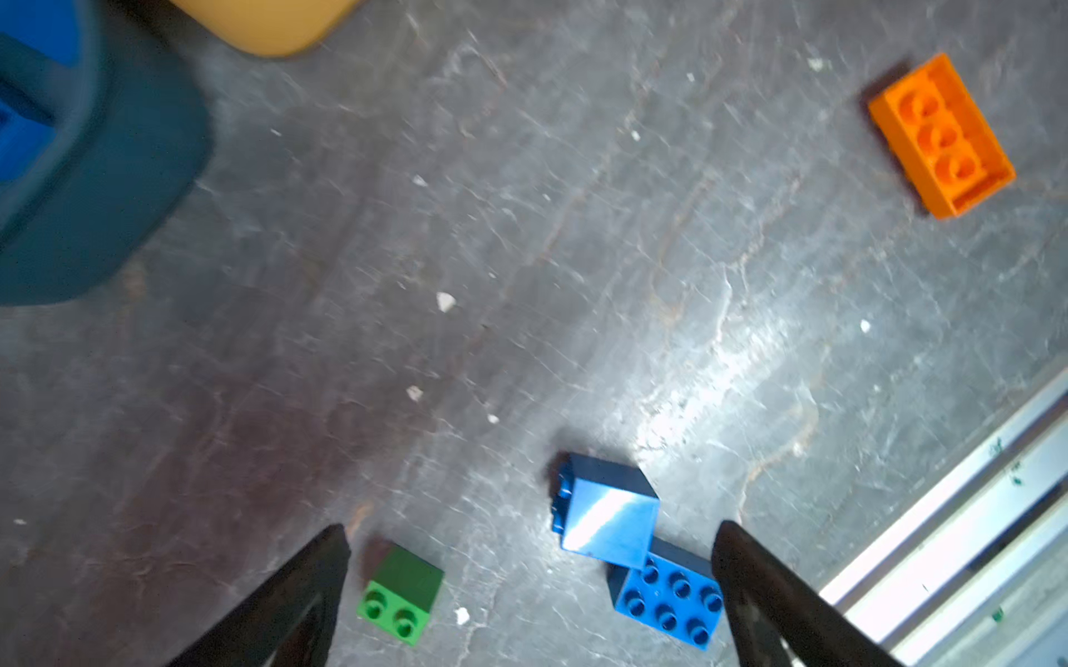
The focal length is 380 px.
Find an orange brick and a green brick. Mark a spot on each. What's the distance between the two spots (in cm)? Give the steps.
Orange brick: pixel (943, 134), depth: about 17.9 cm
Green brick: pixel (400, 596), depth: about 17.5 cm
Offset in the image plane: about 32.8 cm
Depth offset = 17.9 - 17.5 = 0.4 cm
Total distance = sqrt(offset in the image plane^2 + depth offset^2) = sqrt(32.8^2 + 0.4^2) = 32.8 cm
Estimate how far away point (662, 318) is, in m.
0.195
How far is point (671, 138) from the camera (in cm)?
19.2
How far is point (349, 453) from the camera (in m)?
0.202
